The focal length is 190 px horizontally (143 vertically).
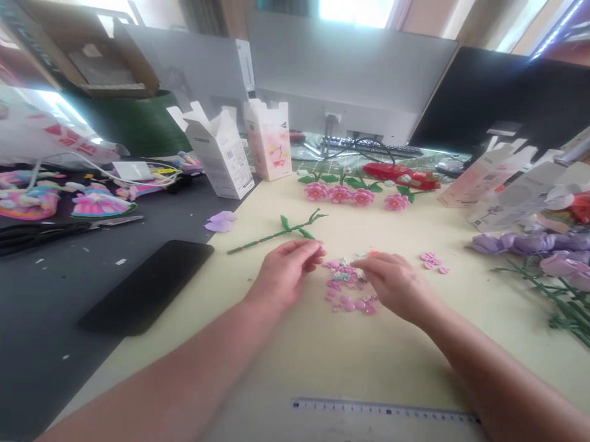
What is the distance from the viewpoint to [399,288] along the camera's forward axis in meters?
0.205

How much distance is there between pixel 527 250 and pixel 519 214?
4.07 inches

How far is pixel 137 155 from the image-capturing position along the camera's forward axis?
661 millimetres

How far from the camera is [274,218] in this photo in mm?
440

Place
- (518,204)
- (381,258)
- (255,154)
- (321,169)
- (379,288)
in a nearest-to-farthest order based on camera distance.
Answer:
(379,288), (381,258), (518,204), (255,154), (321,169)

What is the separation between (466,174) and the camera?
1.309 ft

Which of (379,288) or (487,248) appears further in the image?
(487,248)

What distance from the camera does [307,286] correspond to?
30.8 cm

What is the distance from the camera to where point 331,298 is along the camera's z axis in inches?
11.40

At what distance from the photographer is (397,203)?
0.432 metres

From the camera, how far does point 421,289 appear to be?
0.649 ft

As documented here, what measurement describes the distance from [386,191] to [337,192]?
182 mm

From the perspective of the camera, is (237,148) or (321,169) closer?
(237,148)

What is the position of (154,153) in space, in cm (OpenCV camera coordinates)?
(-40.4, -26.4, 66.8)

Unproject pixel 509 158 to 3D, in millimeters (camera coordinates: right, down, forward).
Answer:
(432, -170, 313)

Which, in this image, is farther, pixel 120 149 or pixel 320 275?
pixel 120 149

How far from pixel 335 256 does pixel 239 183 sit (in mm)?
303

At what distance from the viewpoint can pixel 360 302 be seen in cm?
28.1

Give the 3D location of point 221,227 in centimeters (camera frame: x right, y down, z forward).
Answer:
(-14.0, 1.8, 41.5)

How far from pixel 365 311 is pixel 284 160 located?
1.632 feet

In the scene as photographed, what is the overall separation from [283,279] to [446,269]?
31.1 centimetres

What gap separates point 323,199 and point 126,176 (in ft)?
1.373

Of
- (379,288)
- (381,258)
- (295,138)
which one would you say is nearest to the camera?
(379,288)
